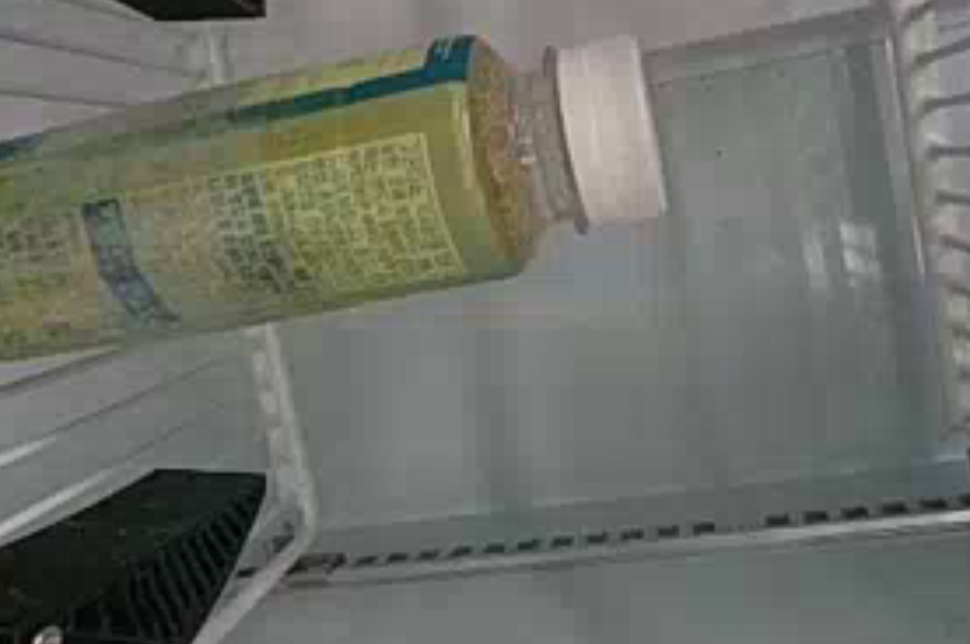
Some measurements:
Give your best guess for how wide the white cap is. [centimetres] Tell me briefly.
I'd put it at 1.7 cm.
